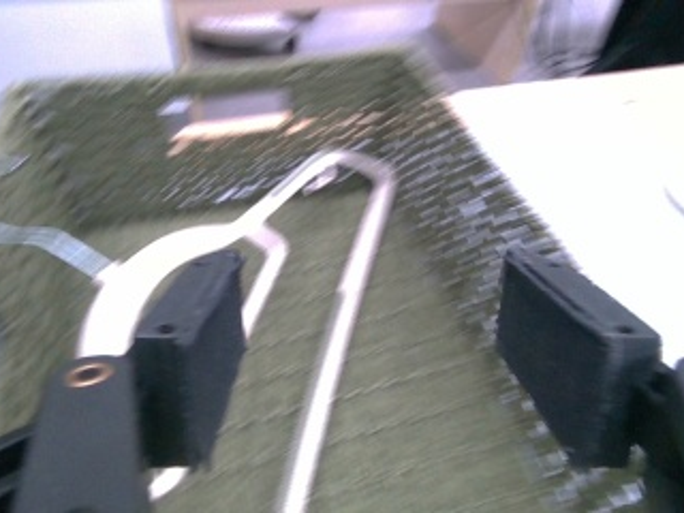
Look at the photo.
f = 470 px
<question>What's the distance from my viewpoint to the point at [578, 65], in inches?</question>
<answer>69.8 in</answer>
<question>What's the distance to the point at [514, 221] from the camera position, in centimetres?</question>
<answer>24.3 cm</answer>
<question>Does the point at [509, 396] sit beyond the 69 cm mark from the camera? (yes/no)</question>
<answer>no</answer>
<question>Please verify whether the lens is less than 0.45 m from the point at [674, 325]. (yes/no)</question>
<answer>yes</answer>
